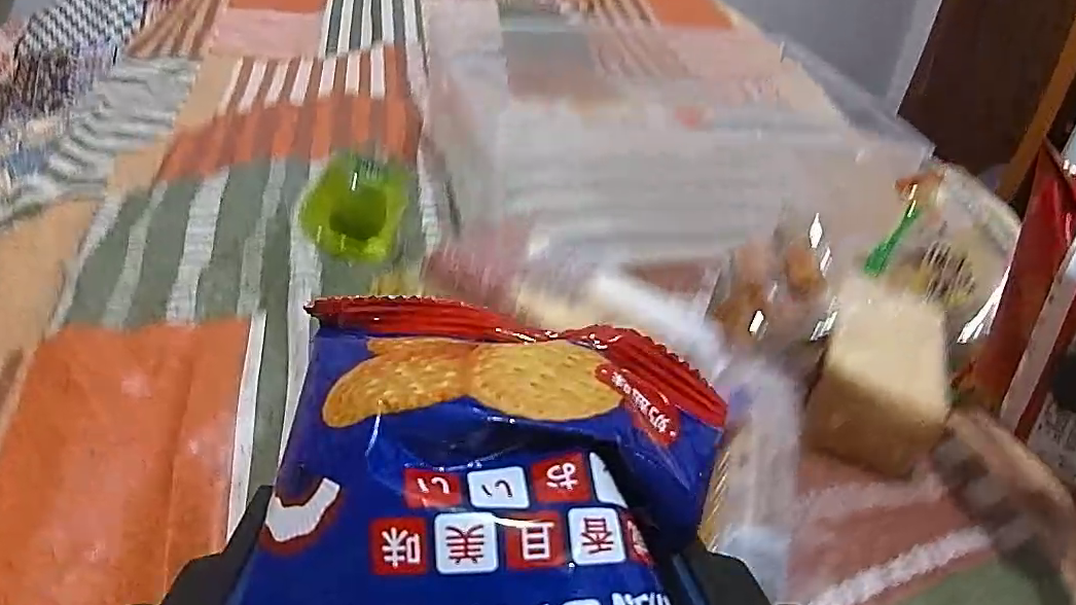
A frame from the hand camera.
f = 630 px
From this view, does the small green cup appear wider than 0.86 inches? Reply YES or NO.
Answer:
YES
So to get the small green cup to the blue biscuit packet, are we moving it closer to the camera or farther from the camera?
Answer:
closer
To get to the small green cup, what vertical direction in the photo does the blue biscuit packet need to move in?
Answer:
up
